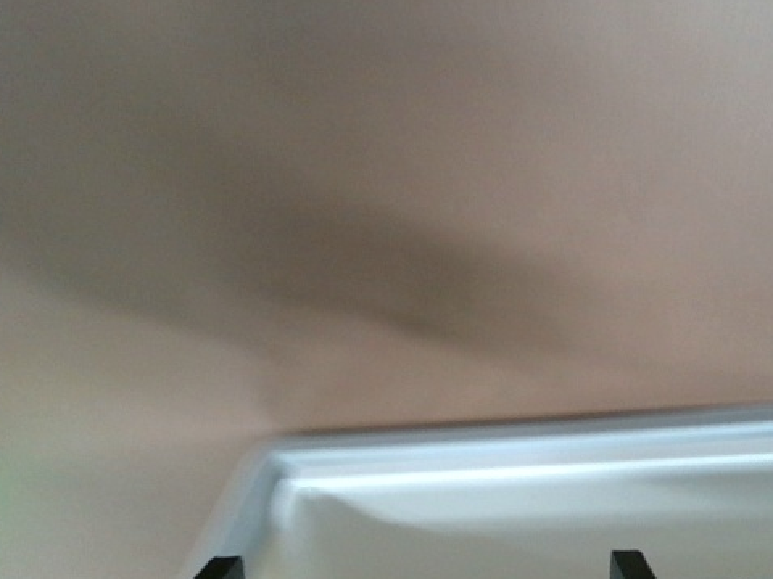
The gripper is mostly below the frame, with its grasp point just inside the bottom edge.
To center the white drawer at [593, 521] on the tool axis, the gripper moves 0.064 metres to the right and 0.030 metres down.
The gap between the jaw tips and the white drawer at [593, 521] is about 0.128 metres.
